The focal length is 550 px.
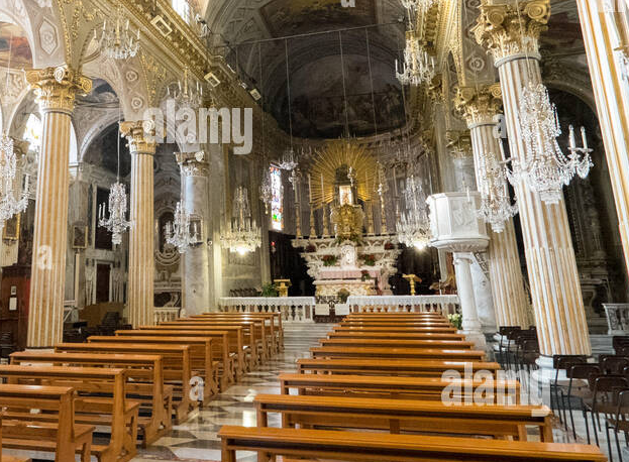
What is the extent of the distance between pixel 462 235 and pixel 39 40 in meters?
8.48

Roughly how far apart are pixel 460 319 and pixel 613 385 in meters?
8.62

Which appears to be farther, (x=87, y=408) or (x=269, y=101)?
(x=269, y=101)

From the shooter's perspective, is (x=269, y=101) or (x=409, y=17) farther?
(x=269, y=101)

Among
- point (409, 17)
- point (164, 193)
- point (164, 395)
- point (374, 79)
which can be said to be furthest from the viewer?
point (374, 79)

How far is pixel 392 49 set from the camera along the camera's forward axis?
23860 mm

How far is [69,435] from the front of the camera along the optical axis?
11.3ft

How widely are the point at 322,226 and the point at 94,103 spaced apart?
35.8 ft

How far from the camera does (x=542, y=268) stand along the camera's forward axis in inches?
310

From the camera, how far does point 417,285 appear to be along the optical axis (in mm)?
22859

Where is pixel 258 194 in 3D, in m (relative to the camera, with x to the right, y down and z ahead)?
(-2.21, -1.44, 20.60)

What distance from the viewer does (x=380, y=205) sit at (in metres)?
23.7

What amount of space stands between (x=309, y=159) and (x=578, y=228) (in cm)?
1032

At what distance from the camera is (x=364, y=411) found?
3461mm

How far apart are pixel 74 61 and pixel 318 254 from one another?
1429 centimetres

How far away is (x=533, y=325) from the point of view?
1323 cm

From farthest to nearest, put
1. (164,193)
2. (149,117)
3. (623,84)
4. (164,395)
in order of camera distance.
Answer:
(164,193) > (149,117) > (164,395) > (623,84)

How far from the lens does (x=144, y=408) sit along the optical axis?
5784 millimetres

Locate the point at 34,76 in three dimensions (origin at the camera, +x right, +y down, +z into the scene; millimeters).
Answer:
(-5013, -2779, 8857)

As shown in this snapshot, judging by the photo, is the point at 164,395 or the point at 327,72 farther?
the point at 327,72

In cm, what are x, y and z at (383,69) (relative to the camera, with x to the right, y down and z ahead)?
(283, -730, 2500)

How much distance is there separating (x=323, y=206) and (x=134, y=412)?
19114 millimetres

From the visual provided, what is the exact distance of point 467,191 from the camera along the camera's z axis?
37.5ft
